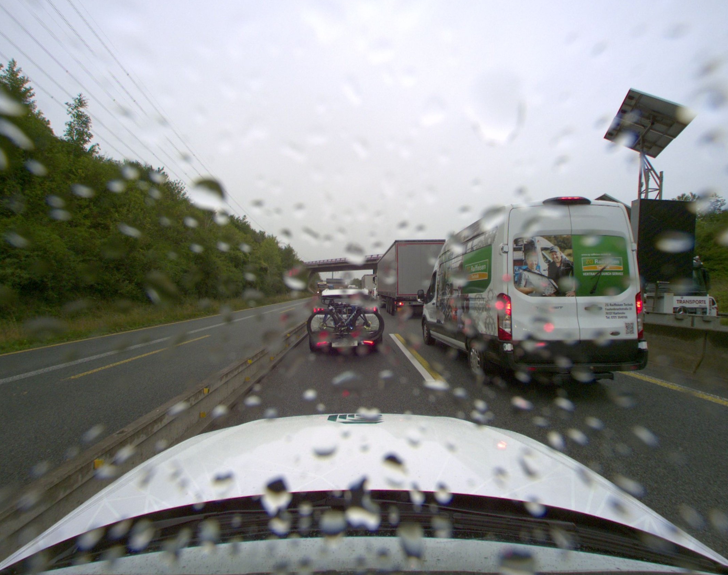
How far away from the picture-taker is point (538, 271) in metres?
4.56

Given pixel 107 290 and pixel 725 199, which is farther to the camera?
pixel 725 199

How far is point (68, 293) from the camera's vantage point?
15067 mm

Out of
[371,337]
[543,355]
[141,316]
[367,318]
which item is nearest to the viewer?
[543,355]

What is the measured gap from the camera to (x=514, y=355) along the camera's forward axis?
4447mm

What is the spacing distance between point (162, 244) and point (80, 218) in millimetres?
5617

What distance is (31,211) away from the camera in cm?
1663

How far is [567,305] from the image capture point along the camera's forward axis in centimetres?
452

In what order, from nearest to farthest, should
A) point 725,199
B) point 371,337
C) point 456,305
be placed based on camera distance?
1. point 456,305
2. point 371,337
3. point 725,199

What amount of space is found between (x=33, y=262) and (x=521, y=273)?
16863 millimetres

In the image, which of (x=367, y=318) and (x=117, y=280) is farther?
(x=117, y=280)

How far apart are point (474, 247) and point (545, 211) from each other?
4.01 feet

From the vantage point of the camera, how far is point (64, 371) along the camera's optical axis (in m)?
6.13

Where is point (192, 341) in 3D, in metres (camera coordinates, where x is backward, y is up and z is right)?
(-9.87, -1.63, -5.20)

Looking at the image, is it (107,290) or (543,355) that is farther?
(107,290)

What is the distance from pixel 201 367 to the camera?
653 cm

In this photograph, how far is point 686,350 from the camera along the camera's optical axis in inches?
252

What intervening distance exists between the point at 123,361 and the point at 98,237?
17.6 m

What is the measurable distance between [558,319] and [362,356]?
12.1 feet

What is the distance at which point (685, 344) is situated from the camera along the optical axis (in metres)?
6.42

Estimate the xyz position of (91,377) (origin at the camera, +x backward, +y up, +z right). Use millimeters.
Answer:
(-5776, -1603, -4890)

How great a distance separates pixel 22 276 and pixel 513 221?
16.9 m

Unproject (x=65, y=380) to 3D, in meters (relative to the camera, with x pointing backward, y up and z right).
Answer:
(-5.48, -1.58, -5.11)
